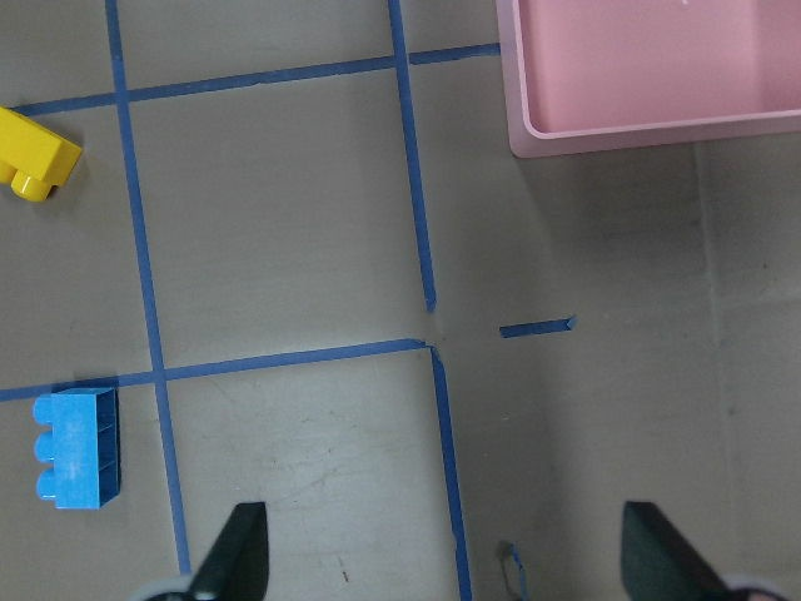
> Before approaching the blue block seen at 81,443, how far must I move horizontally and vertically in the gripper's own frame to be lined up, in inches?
11 in to the left and 4 in down
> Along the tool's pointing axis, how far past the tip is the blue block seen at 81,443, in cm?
30 cm
